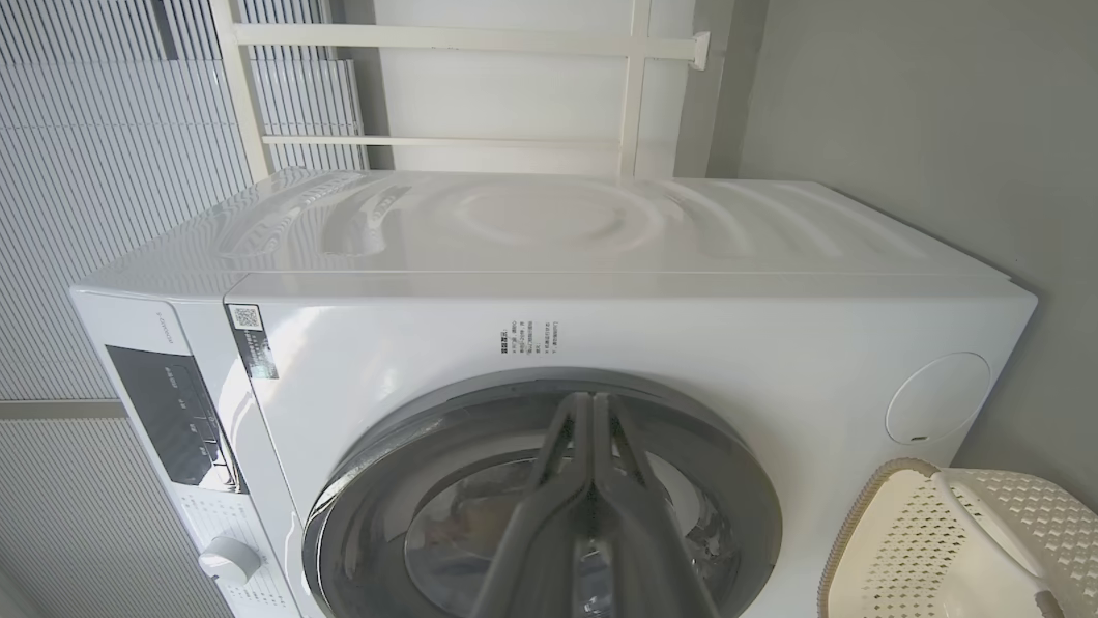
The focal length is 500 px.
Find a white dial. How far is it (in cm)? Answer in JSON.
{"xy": [227, 561], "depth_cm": 48.2}
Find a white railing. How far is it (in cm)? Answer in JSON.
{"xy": [240, 34], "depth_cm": 90.4}
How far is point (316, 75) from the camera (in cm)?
101.0
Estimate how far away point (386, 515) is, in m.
0.46
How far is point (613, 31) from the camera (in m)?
1.02
